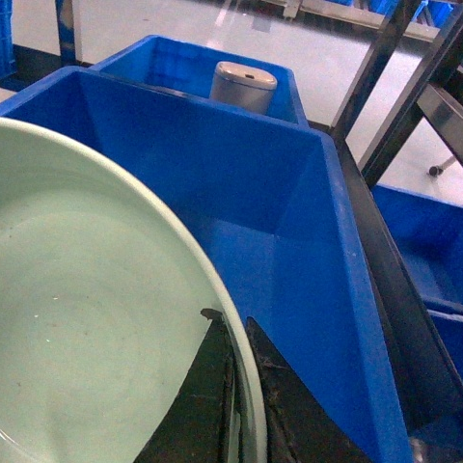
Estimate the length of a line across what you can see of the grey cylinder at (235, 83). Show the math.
True size ≈ 13.0 cm
Edges: (213, 77), (272, 95)
Apparent size = √((272 - 213)² + (95 - 77)²) = 62 px
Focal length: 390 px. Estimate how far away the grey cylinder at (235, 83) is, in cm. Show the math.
Distance from the camera = focal length × true size / apparent size = 390 × 13.0 / 62 = 81.8 cm
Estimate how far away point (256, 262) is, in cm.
53.9
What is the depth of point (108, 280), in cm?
10.9
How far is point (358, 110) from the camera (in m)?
0.88
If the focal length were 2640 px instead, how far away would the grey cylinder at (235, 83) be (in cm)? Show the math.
Distance from the camera = focal length × true size / apparent size = 2640 × 13.0 / 62 = 553.5 cm
